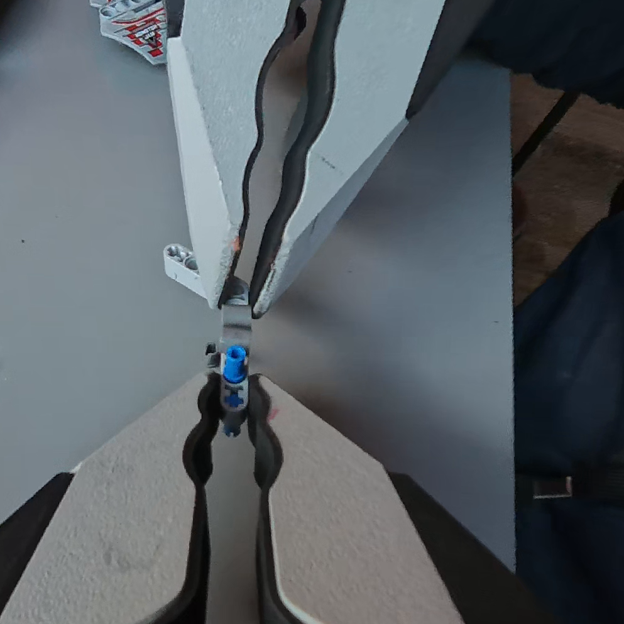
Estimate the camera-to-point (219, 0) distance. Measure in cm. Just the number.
13.2

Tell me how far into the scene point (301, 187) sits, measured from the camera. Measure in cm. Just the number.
14.3

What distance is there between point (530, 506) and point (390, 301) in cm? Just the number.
10.7

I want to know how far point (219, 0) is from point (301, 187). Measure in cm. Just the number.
4.4

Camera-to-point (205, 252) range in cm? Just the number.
14.4

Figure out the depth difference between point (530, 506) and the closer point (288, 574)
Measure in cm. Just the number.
15.1

